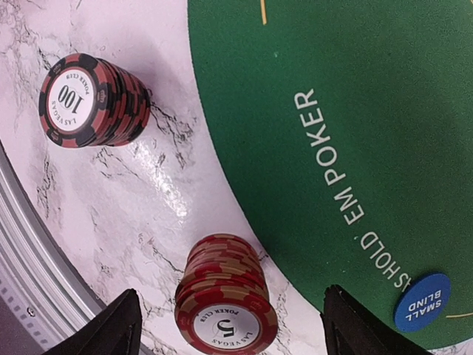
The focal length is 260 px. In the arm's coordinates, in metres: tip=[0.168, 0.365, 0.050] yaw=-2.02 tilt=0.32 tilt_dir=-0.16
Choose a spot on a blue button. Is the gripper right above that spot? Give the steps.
Blue button: at (424, 301)
Going straight down, the gripper lands at: (233, 304)
Gap right in the image ~ 0.125 m
Gap up in the image ~ -0.036 m
Image right, in the arm's axes = (cos(yaw), sin(yaw)) = (cos(-2.02), sin(-2.02)) = (-0.434, -0.901)
Image up, in the arm's axes = (-sin(yaw), cos(yaw)) = (0.901, -0.434)
Move = gap right * image right + gap up * image up = 0.125 * (-0.434, -0.901) + (-0.036) * (0.901, -0.434) = (-0.087, -0.097) m
Target = tip + move = (0.168, 0.365) + (-0.087, -0.097) = (0.081, 0.268) m
Length of the move = sqrt((-0.087)**2 + (-0.097)**2) = 0.130 m
Lined up (within 0.02 m)? 0.130 >= 0.02, so no
